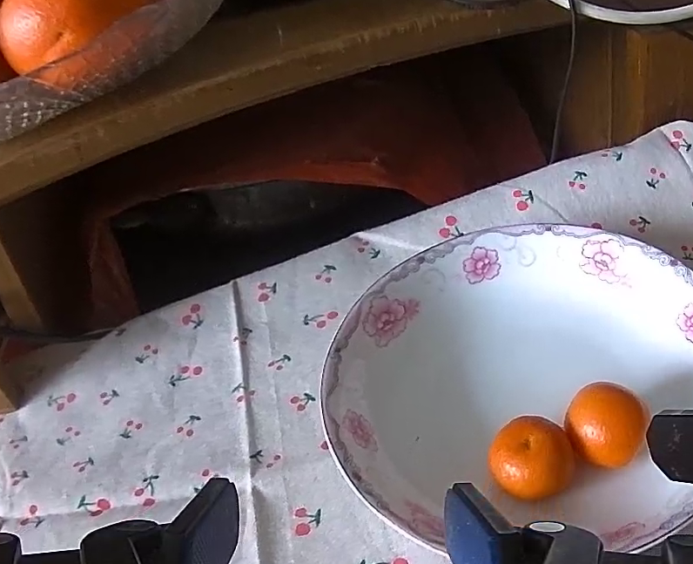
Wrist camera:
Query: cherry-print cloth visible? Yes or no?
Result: yes
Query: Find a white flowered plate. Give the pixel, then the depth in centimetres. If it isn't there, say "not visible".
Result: (434, 369), 30.0 cm
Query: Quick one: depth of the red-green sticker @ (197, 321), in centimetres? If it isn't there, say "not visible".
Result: not visible
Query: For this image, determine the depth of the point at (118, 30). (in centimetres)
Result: 26.3 cm
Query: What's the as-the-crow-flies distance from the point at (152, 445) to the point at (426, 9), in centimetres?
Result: 27.0 cm
